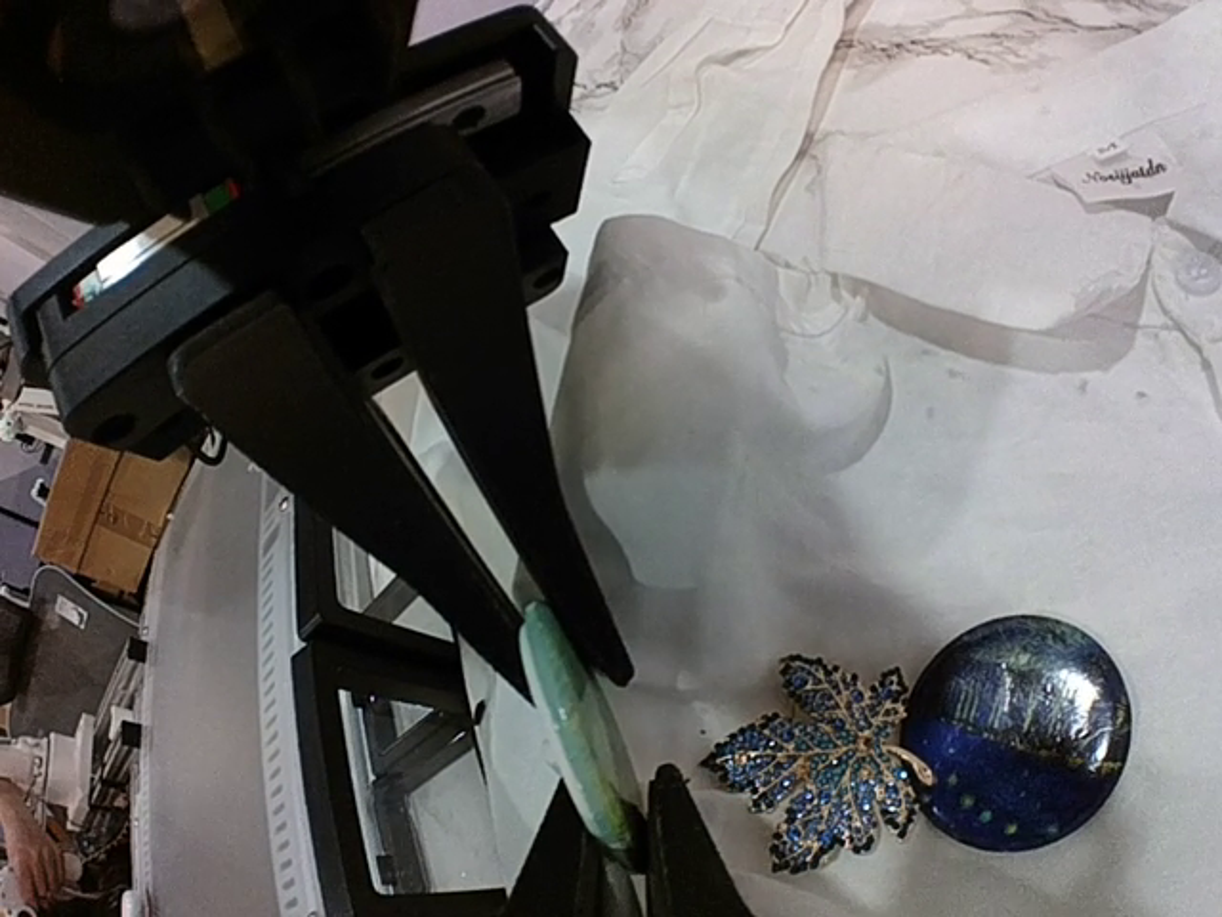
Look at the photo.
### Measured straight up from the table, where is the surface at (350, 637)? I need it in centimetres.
approx. 7.1cm

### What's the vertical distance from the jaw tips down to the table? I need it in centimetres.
approx. 6.1cm

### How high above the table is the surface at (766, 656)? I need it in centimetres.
approx. 2.1cm

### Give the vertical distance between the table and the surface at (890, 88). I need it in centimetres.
approx. 0.0cm

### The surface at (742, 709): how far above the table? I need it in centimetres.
approx. 2.4cm

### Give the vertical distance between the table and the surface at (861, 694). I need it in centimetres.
approx. 1.6cm

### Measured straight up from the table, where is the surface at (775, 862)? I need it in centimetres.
approx. 2.2cm

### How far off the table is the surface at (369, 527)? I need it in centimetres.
approx. 10.5cm

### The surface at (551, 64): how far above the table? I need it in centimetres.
approx. 10.9cm

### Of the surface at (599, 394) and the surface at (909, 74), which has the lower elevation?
the surface at (909, 74)

